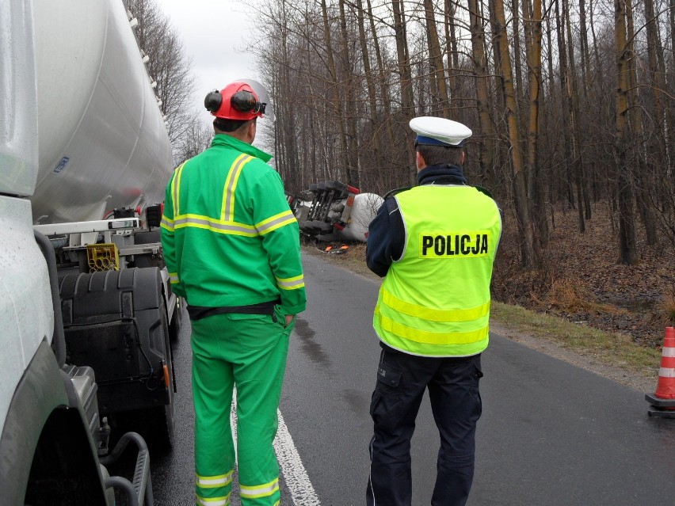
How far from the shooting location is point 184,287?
346cm

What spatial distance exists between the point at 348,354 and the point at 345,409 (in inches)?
87.4

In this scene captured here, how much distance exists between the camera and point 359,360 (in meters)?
7.81

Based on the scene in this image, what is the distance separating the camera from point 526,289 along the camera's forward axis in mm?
14125

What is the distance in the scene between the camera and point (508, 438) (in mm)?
5176

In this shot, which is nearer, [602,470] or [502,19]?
[602,470]

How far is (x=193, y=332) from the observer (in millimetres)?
3424

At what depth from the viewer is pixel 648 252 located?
19.8 metres

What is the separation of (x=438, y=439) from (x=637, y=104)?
16701 millimetres

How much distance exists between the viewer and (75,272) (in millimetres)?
5465

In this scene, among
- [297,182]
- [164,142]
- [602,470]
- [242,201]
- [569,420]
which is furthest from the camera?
[297,182]

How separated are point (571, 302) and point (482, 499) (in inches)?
365

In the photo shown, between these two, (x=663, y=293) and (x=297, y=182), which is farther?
(x=297, y=182)

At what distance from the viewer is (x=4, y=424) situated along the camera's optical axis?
4.93 feet

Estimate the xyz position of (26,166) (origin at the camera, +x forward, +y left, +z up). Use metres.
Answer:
(2.16, 0.96, 0.27)

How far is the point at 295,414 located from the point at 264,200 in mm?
3147

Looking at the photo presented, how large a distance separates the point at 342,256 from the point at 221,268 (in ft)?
65.2

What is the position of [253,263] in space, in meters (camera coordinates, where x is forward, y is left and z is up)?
(3.27, 0.39, -0.05)

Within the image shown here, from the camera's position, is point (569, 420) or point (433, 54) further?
point (433, 54)

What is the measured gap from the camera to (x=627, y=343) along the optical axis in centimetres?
864

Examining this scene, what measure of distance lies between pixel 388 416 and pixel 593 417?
291cm

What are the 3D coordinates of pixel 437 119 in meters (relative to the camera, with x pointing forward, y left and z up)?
(3.46, -0.49, 0.66)

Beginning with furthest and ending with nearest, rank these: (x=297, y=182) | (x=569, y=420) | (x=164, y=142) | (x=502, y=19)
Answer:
1. (x=297, y=182)
2. (x=502, y=19)
3. (x=164, y=142)
4. (x=569, y=420)
